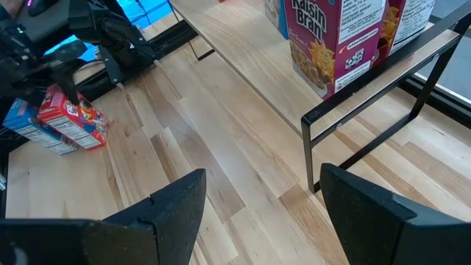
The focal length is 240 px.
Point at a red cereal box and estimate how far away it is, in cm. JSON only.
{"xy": [79, 121], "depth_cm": 45.0}
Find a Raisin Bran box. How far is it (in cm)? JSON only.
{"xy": [334, 26], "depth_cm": 16.0}
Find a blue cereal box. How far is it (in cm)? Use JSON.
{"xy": [22, 121], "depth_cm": 41.0}
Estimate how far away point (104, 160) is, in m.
0.478
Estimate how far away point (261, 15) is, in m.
0.352
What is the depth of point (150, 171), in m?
0.436
